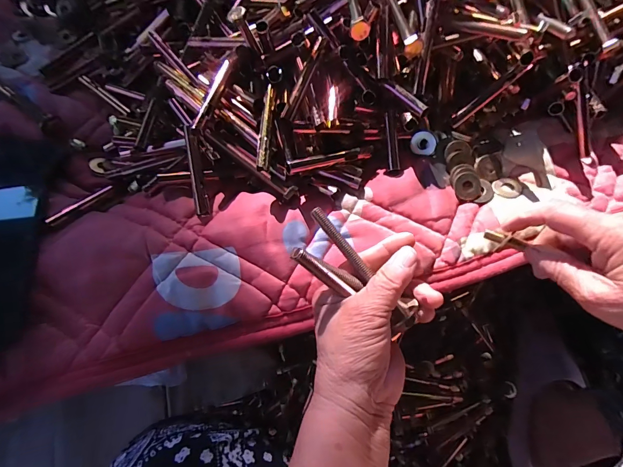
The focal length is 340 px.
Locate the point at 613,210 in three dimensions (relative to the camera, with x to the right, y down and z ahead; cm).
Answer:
(27.2, -2.1, 30.7)

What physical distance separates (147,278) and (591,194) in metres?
0.394

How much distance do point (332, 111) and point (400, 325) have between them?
0.622 ft

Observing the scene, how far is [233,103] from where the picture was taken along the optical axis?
32.0 cm

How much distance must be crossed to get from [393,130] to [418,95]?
0.036 metres

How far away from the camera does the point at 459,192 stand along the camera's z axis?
0.314 m

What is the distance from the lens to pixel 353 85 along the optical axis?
0.323m

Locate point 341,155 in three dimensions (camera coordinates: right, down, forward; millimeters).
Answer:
(27, -71, 309)

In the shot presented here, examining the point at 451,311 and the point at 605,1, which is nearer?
the point at 605,1

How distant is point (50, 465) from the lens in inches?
25.75

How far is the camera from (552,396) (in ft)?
1.663

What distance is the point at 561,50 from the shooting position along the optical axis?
1.030 ft

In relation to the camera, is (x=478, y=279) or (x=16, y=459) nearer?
(x=478, y=279)

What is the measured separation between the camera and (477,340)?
22.11 inches

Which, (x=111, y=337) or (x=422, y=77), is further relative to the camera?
(x=422, y=77)

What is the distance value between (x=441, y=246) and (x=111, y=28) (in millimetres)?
485

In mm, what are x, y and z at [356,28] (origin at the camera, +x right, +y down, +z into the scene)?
(38, -172, 287)

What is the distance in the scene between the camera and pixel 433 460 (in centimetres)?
50.0

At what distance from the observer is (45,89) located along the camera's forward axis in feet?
1.296

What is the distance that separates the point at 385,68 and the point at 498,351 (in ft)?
1.627

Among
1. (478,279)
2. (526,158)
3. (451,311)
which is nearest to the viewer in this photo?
(478,279)

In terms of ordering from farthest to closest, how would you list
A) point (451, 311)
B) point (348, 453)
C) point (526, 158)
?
1. point (451, 311)
2. point (526, 158)
3. point (348, 453)

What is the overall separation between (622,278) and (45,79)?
57.5 cm
